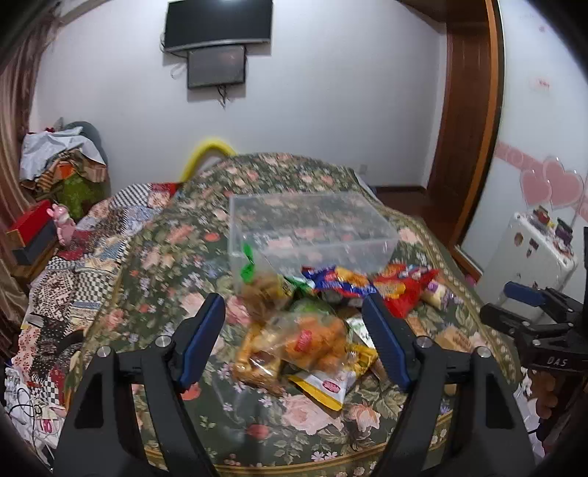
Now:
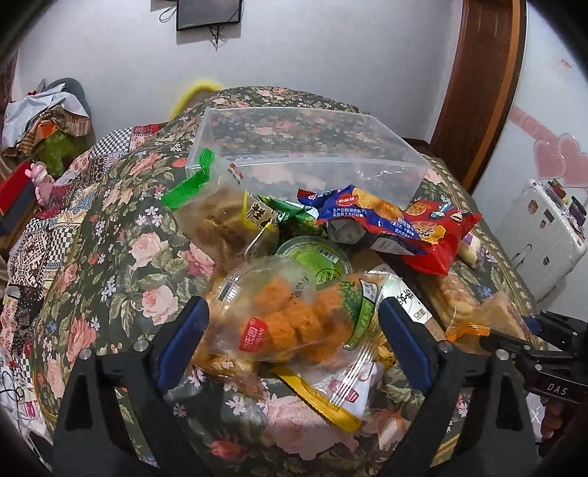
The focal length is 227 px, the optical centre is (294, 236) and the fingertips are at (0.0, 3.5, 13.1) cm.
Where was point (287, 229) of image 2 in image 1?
[296, 294]
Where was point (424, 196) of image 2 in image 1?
[401, 257]
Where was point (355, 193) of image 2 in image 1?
[336, 271]
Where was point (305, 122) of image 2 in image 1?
[307, 190]
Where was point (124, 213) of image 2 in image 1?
[169, 275]
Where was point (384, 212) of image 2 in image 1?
[355, 283]
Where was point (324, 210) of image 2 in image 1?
[317, 282]
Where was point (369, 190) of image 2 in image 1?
[351, 263]
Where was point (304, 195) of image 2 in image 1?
[306, 270]
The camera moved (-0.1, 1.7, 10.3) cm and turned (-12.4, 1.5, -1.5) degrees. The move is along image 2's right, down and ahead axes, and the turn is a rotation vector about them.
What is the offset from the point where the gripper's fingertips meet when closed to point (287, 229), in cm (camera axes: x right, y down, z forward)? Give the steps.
Match in image 1: (296, 294)
Lens distortion: too large to triangulate
Depth ≈ 17.5 cm
Right of the camera = (x - centre x) * depth / focal length = (287 - 294) * 17.5 / 227 = -0.5 cm
Down from the camera = (y - centre y) * depth / focal length = (229 - 236) * 17.5 / 227 = -0.5 cm
Offset = (right, down, depth) - fingertips = (-0.5, -0.5, 17.5) - (0.0, 3.5, 13.1) = (-0.5, -4.0, 4.4) cm
Between the fingers? no
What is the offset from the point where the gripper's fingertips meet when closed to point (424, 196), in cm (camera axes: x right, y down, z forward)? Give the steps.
Match in image 1: (401, 257)
Lens distortion: too large to triangulate
Depth ≈ 28.7 cm
Right of the camera ≈ 18.9 cm
Down from the camera ≈ -5.8 cm
Offset = (right, down, depth) - fingertips = (18.9, -5.8, 28.7) - (0.0, 3.5, 13.1) = (18.9, -9.3, 15.6) cm
Between the fingers? no
